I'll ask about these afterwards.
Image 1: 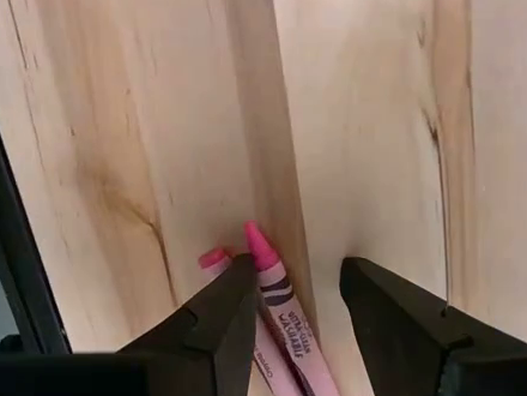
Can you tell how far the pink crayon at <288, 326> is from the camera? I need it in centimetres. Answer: I'd estimate 10.7 centimetres.
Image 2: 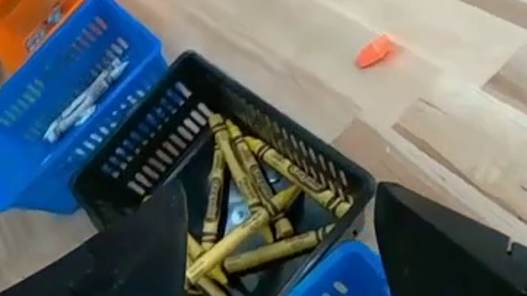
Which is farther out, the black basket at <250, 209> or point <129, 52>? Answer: Point <129, 52> is further.
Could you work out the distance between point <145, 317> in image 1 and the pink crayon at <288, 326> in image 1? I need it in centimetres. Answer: Looks like 4.9 centimetres.
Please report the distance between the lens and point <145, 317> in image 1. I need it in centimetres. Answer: Estimated at 12.6 centimetres.
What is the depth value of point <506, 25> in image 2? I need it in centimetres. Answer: 26.9 centimetres or so.
